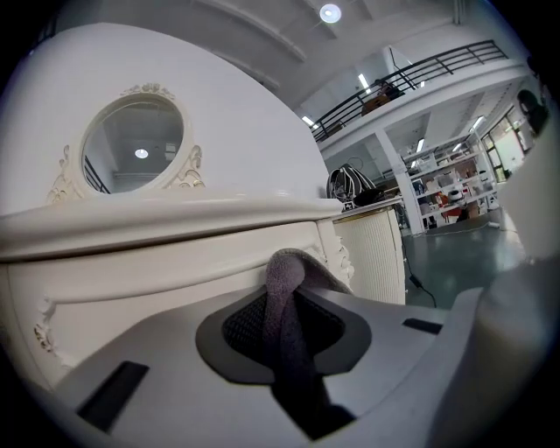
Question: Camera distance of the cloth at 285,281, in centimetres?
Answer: 9.3 centimetres

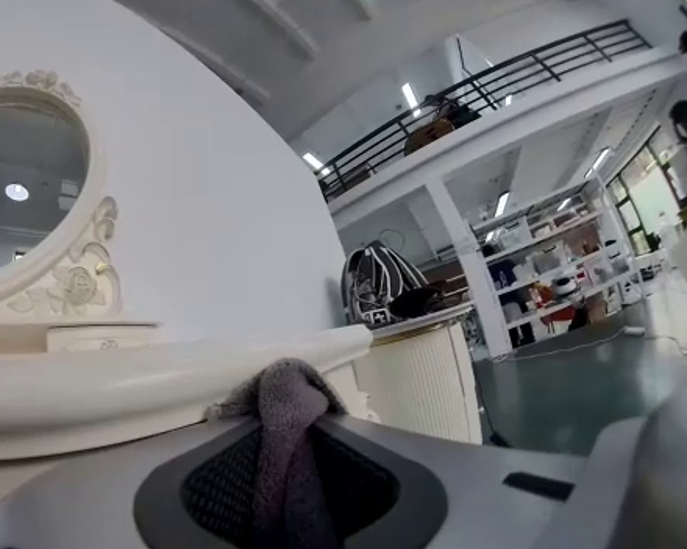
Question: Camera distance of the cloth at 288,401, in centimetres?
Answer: 8.4 centimetres

